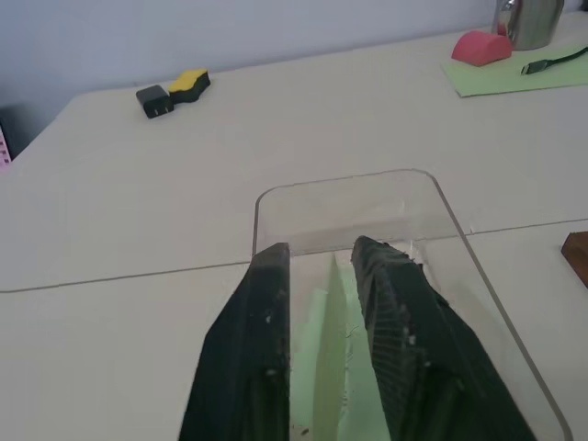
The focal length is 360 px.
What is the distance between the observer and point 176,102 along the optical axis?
21.85 inches

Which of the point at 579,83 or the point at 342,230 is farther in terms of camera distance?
the point at 579,83

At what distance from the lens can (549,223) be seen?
0.285 metres

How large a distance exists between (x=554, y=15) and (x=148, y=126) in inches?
23.46

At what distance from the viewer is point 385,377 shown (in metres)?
0.072

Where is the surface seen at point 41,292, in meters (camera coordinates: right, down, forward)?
(-0.215, 0.059, 0.307)

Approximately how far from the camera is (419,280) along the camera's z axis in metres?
0.072

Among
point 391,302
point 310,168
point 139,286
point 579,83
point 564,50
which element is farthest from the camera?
point 564,50

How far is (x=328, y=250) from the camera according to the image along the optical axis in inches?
11.26

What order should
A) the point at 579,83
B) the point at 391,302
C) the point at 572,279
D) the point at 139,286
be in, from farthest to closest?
the point at 579,83 > the point at 139,286 > the point at 572,279 > the point at 391,302

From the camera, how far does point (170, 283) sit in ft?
0.971

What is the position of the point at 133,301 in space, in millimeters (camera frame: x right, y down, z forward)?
(-126, 62, 286)

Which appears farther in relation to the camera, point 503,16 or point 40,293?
point 503,16

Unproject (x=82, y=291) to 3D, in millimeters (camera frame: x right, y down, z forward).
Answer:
(-177, 57, 301)

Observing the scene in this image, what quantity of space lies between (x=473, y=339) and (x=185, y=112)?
54.5 centimetres

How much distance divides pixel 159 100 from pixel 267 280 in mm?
519

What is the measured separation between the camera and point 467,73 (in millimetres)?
501

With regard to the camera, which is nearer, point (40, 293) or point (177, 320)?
point (177, 320)

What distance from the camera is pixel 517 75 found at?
18.74 inches

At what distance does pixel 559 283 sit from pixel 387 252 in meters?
0.235

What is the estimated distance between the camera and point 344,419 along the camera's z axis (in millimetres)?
186

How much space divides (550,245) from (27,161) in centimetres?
61.2

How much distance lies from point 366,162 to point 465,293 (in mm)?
173
